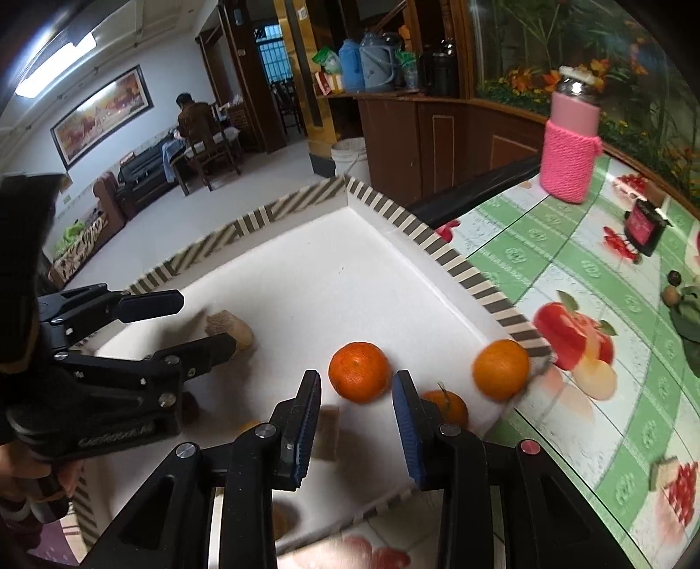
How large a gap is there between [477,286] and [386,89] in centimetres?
141.6

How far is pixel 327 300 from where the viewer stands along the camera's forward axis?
19.2 cm

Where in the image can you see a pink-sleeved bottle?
[571, 144]

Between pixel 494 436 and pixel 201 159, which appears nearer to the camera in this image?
pixel 494 436

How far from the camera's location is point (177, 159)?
2335 millimetres

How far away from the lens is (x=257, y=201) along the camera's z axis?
2.023 m

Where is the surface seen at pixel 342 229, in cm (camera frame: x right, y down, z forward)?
(-0.9, -7.3, 23.4)

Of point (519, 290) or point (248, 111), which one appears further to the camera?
point (248, 111)

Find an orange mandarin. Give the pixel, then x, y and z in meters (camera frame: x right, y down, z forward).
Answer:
(359, 372), at (0.004, 0.030, 0.133)

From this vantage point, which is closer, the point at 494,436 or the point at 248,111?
the point at 494,436

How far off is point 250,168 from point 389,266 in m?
3.226

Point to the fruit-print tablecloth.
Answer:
(612, 394)

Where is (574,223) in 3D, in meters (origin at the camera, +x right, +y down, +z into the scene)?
(0.267, -0.106, 0.229)

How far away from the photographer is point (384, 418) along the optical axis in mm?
141

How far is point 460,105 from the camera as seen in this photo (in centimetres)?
90.6

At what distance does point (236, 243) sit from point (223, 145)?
3.059 metres

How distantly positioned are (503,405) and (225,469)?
14.2cm

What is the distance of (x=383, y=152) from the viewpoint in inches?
52.50

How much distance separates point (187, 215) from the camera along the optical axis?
224.1 centimetres

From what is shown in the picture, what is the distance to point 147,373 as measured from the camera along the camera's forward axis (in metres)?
0.092
